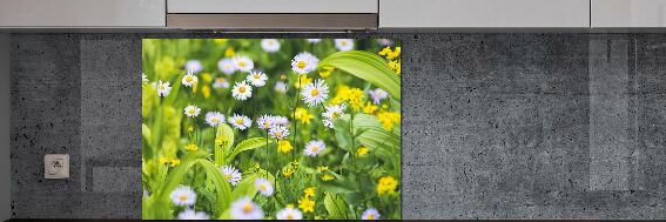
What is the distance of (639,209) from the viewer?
2.49 meters

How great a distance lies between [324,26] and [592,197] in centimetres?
97

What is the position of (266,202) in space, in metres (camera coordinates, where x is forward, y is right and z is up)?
(2.55, -0.20, -0.27)

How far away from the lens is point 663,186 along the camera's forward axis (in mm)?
2486

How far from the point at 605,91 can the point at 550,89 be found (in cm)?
16

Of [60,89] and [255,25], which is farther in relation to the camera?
[60,89]

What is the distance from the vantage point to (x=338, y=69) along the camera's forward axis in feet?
8.28

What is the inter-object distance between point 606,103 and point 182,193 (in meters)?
1.27

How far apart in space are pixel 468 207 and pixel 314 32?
0.68 meters

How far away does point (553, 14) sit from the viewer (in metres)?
2.14

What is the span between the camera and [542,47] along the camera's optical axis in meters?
2.51

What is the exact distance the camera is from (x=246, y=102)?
101 inches

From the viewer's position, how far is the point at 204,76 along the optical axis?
8.37 ft

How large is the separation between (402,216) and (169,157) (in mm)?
706

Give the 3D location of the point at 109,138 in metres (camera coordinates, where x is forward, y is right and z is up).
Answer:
(2.59, -0.66, -0.08)

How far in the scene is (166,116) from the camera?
257 centimetres

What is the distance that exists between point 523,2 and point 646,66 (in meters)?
0.58

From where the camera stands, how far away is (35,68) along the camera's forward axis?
8.52ft

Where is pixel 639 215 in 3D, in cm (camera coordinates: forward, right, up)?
(250, 90, -31)

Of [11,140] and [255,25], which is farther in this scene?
[11,140]
